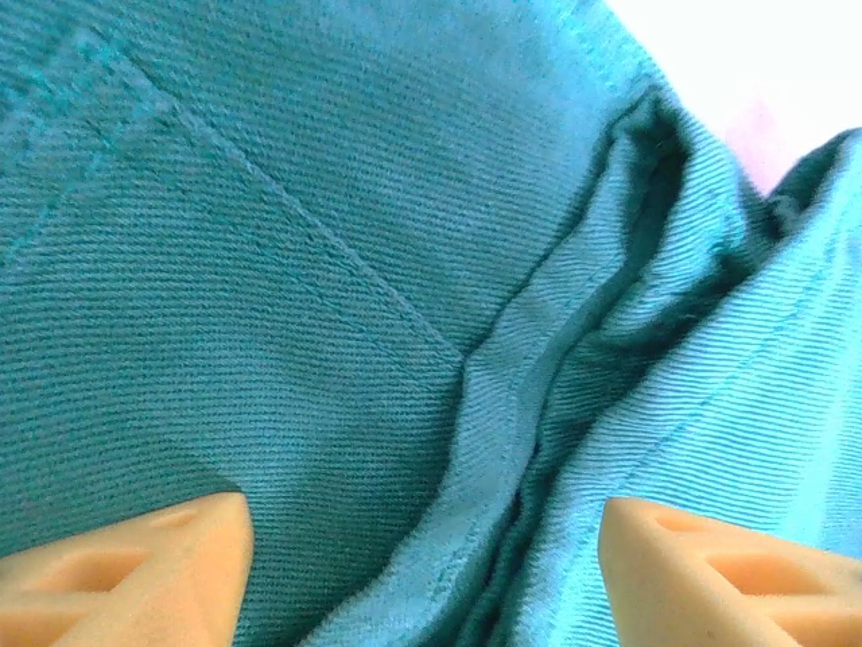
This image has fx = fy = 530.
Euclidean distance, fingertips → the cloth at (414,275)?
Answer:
Roughly 46 mm.
